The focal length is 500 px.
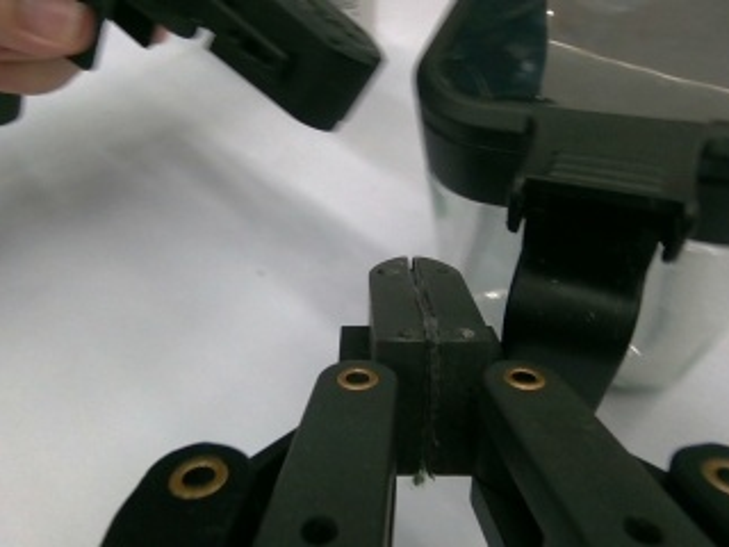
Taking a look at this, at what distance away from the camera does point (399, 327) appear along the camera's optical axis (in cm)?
7.9

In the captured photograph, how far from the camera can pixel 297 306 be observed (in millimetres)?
171

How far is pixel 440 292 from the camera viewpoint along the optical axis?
0.295ft

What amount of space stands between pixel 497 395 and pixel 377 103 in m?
0.184

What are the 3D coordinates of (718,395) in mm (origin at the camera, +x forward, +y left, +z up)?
(128, -93, -32)

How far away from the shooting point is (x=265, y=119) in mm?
233

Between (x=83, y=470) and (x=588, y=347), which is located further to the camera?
(x=83, y=470)

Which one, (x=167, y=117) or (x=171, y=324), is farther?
(x=167, y=117)

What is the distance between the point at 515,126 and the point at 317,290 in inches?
3.91

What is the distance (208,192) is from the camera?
21.2cm

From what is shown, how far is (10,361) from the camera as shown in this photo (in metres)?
0.183

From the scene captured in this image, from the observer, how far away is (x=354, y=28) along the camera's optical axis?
13.0 cm

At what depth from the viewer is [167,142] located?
9.36 inches

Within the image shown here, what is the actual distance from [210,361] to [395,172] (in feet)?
0.326

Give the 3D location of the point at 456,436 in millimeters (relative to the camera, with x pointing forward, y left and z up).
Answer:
(77, -14, -25)

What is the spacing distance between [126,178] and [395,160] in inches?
4.93

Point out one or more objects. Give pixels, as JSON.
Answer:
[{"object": "black latch", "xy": [595, 194]}, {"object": "container", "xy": [686, 263]}]

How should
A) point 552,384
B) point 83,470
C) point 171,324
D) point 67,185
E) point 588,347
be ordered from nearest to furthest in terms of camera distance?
point 552,384 → point 588,347 → point 83,470 → point 171,324 → point 67,185
